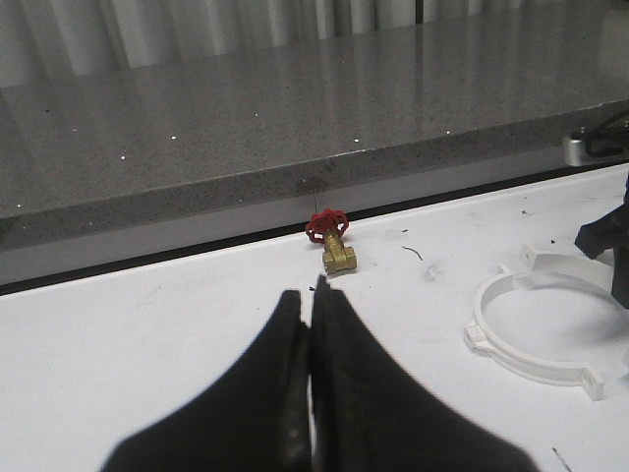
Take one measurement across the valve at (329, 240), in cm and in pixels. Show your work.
Physical size ≈ 7.2 cm
Opposite edges: (323, 211), (336, 271)
Apparent size = √((336 − 323)² + (271 − 211)²) = 61 px
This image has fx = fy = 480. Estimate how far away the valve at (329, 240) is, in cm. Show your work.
Distance = focal length × physical size / apparent size = 480 × 7.2 / 61 = 56.7 cm
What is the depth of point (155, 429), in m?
0.063
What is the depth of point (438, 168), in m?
0.606
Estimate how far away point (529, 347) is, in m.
0.414
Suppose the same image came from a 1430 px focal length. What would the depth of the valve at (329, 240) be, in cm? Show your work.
Distance = focal length × physical size / apparent size = 1430 × 7.2 / 61 = 168.8 cm
